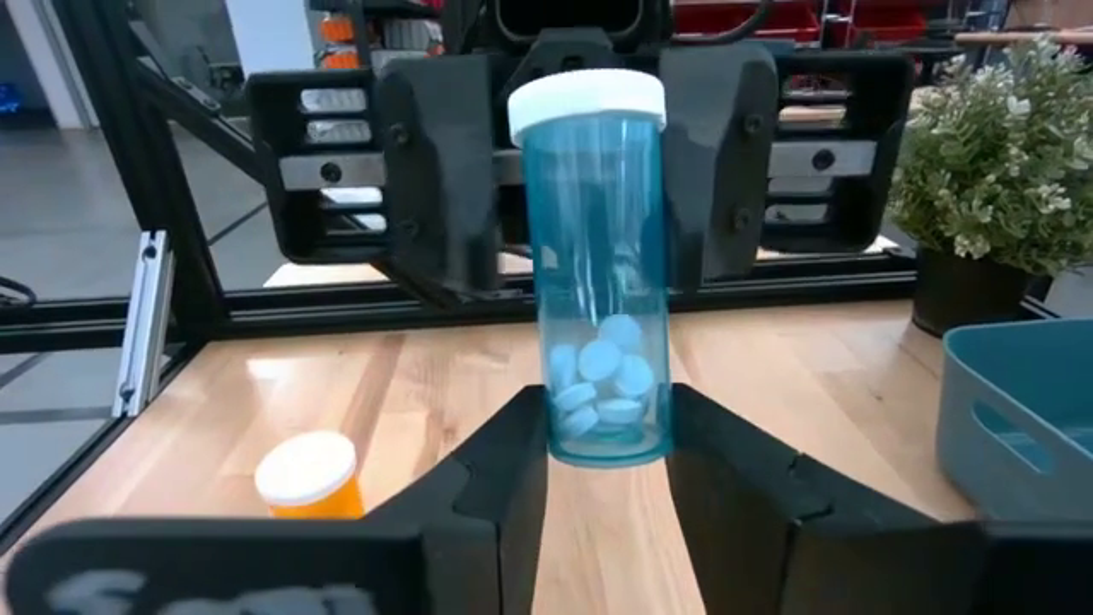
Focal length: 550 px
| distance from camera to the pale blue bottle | 90 mm |
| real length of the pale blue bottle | 64 mm |
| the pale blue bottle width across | 22 mm |
